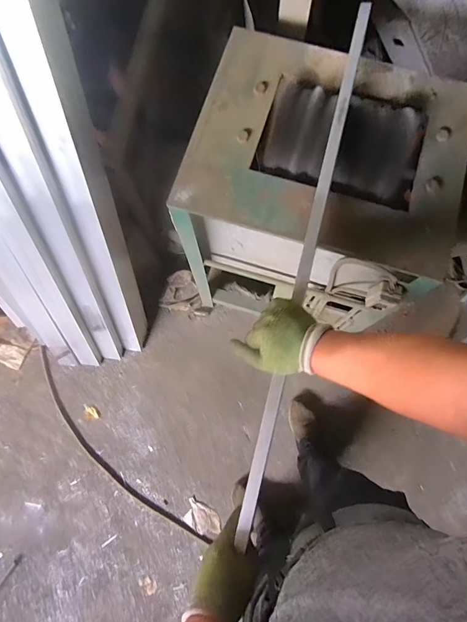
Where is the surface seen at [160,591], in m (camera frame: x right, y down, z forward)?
(-0.251, 0.964, 1.224)

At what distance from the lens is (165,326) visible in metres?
1.431

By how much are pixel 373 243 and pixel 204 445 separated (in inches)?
37.67

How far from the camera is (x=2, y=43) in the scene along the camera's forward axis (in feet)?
2.054

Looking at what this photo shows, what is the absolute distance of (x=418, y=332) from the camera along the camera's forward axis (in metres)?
1.451

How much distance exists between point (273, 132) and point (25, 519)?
1465 mm

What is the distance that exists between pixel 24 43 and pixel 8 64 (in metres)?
0.052

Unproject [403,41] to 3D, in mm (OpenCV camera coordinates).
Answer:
(612, -969, 1301)

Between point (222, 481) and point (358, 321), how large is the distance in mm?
751

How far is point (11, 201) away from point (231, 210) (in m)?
0.490

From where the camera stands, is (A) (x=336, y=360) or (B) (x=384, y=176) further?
(B) (x=384, y=176)

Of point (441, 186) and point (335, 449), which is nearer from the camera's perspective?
point (441, 186)

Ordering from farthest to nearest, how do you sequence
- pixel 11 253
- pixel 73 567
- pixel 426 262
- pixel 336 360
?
pixel 73 567 → pixel 11 253 → pixel 426 262 → pixel 336 360

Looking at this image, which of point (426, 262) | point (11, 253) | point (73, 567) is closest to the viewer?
point (426, 262)

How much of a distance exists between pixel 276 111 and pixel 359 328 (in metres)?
0.651

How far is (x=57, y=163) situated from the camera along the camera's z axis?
0.798 meters

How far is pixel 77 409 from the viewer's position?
1.343 meters

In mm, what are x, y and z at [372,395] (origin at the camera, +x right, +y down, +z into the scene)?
(177, 108, 453)

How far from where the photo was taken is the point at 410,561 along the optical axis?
0.290 meters

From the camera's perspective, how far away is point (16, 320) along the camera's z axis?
1.256 m

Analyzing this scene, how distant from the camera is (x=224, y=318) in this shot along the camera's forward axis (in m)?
1.434

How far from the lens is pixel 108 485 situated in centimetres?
128.5

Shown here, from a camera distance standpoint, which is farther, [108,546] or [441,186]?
[108,546]
